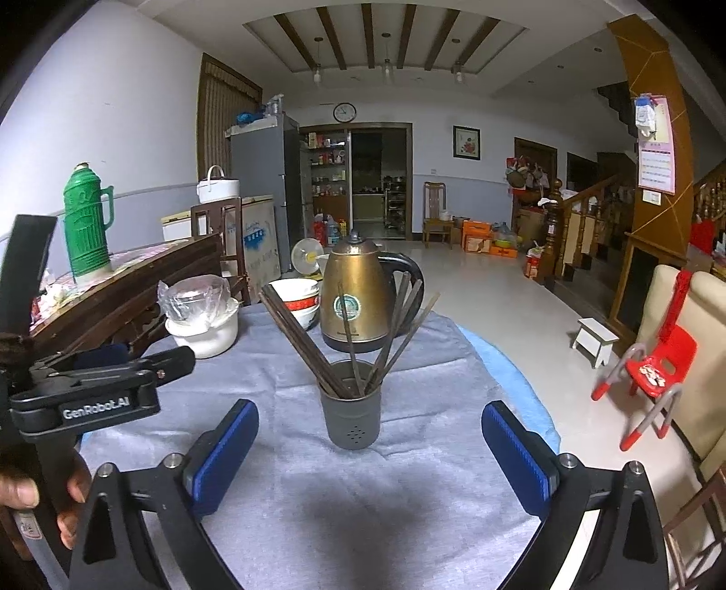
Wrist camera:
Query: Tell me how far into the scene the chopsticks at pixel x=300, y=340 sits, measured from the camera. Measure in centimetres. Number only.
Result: 32.9
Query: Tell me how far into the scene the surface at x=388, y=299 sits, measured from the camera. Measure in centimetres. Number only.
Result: 52.7
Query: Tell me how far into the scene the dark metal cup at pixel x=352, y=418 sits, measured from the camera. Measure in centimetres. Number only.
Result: 31.1
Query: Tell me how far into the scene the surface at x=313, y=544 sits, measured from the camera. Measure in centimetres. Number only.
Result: 21.9
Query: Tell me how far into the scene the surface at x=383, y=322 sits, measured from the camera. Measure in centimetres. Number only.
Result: 53.2
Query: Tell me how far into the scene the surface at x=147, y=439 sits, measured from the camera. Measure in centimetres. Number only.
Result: 31.1
